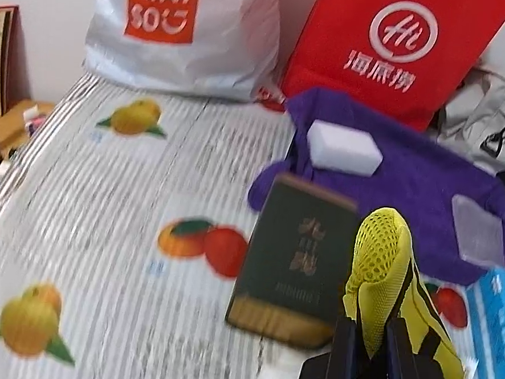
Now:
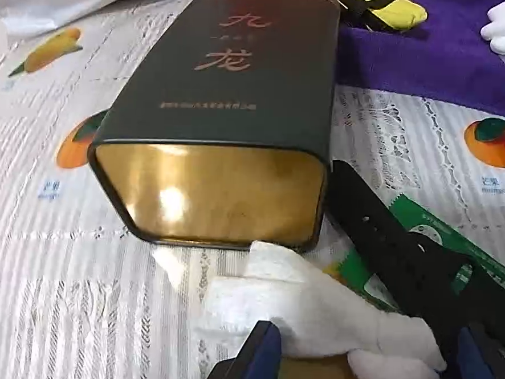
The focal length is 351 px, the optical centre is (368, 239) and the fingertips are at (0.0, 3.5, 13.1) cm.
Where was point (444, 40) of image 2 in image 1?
[418, 207]
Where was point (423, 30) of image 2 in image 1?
[406, 199]
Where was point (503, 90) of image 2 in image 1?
[442, 266]
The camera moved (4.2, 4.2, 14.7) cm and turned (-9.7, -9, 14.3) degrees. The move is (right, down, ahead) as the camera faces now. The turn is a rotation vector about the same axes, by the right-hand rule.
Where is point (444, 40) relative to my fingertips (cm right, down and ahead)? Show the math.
Same point in image 1: (418, 207)
Lens distortion: too large to triangulate
Depth by eye: about 26.0 cm
Right of the camera: about 6.4 cm
Down from the camera: about -17.0 cm
Offset = (right, down, depth) - fingertips = (6.4, -17.0, 26.0) - (0.0, 3.5, 13.1) = (6.4, -20.5, 12.9) cm
Is that point where the fingertips would close? no
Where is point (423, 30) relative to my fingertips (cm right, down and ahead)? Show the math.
Same point in image 1: (406, 199)
Lens distortion: too large to triangulate
Depth by eye: about 26.4 cm
Right of the camera: about 4.8 cm
Down from the camera: about -18.2 cm
Offset = (right, down, depth) - fingertips = (4.8, -18.2, 26.4) - (0.0, 3.5, 13.1) = (4.8, -21.7, 13.3) cm
Is that point where the fingertips would close? no
